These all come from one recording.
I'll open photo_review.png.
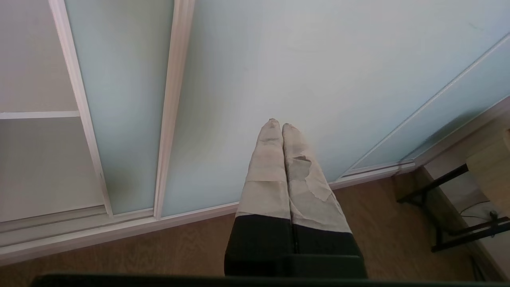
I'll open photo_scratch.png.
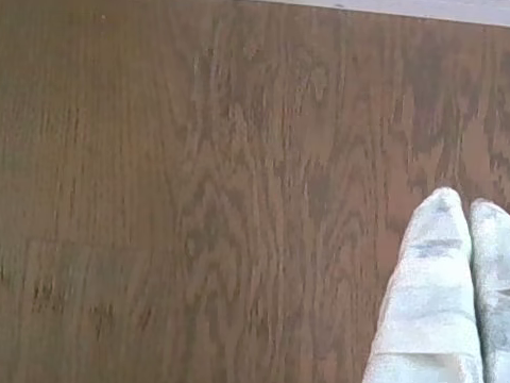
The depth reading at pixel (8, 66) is 65 centimetres.
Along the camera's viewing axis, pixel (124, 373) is 61 centimetres out.
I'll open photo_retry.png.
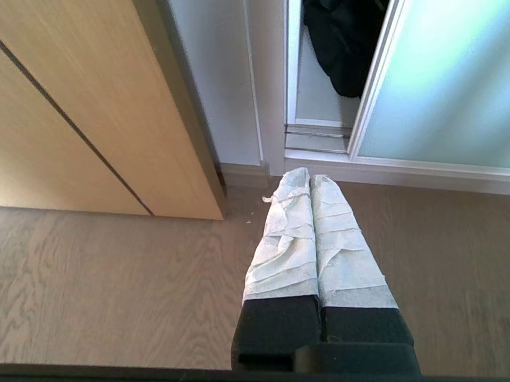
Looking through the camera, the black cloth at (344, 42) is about 68 centimetres away.
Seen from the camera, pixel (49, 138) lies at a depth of 51 centimetres.
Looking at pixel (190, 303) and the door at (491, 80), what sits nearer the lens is the door at (491, 80).
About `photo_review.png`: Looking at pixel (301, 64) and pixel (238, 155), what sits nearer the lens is pixel (301, 64).
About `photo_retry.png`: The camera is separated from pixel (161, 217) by 78 centimetres.
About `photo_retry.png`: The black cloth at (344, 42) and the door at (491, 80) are 28 centimetres apart.
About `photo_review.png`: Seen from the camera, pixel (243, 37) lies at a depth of 42 centimetres.
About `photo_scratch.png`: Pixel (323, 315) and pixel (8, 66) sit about 34 centimetres from each other.
